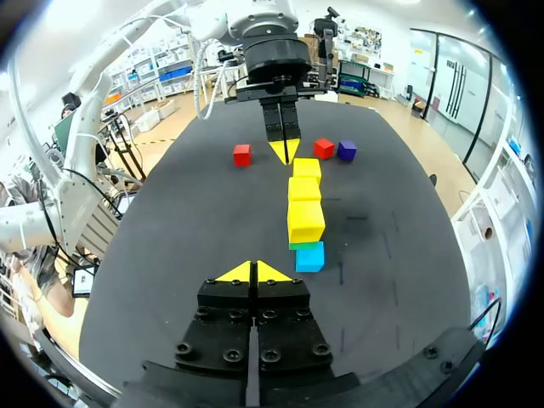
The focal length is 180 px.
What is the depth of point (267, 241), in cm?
23.8
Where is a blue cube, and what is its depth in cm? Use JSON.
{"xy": [310, 259], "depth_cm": 18.7}
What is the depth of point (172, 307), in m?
0.178
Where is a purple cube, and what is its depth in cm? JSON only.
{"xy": [346, 146], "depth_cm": 32.6}
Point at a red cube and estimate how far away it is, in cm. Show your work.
Pixel: (242, 150)
Edge pixels: (242, 144), (242, 166)
Apparent size = 166 − 144 = 22 px
Real size ≈ 4.2 cm
Distance = focal length × real size ÷ apparent size = 180 × 4.2 ÷ 22 = 34.4 cm
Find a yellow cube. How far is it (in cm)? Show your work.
Pixel: (304, 214)
Edge pixels: (304, 200), (307, 241)
Apparent size = √((307 − 304)² + (241 − 200)²) = 41 px
Real size ≈ 3.9 cm
Distance = focal length × real size ÷ apparent size = 180 × 3.9 ÷ 41 = 17.1 cm
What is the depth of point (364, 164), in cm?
33.3
